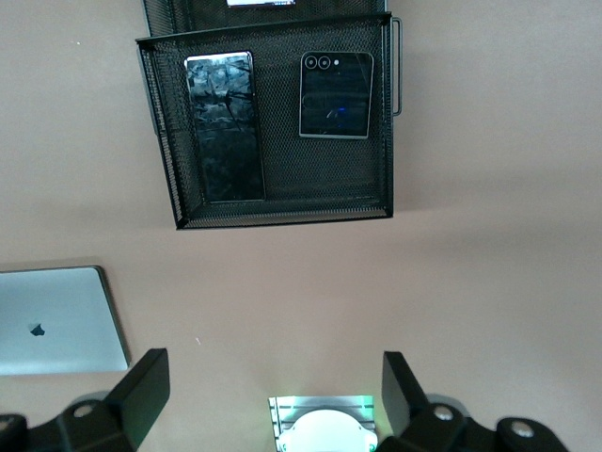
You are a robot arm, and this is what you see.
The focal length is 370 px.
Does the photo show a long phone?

yes

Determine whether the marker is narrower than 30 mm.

I don't see a marker.

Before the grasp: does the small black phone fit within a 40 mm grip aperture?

no

